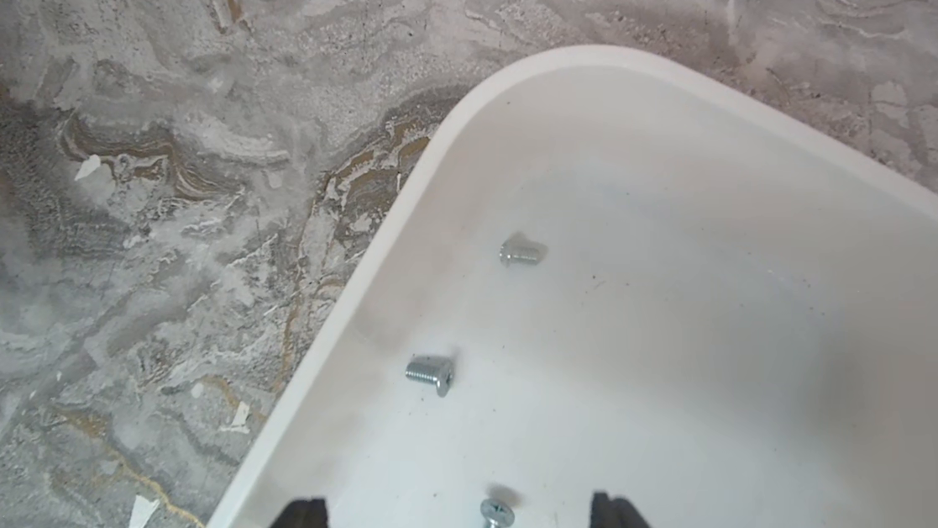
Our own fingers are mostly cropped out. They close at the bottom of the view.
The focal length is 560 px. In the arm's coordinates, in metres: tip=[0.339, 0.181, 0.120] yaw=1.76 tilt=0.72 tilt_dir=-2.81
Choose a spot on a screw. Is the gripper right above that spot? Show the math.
Screw: pixel (498, 516)
Going straight down, the gripper lands at: (503, 439)
Error right in the image ≈ -0.002 m
Error up in the image ≈ -0.022 m
Image right, in the arm's axes = (cos(yaw), sin(yaw)) = (cos(1.76), sin(1.76)) = (-0.188, 0.982)
Image up, in the arm's axes = (-sin(yaw), cos(yaw)) = (-0.982, -0.188)
Move = error right × image right + error up × image up = -0.002 × (-0.188, 0.982) + (-0.022) × (-0.982, -0.188) = (0.022, 0.002) m
Target = tip + move = (0.339, 0.181) + (0.022, 0.002) = (0.361, 0.183) m
Distance to move = √(0.022² + 0.002²) = 0.022 m
Lined up (within 0.02 m)? 0.022 ≥ 0.02, so no
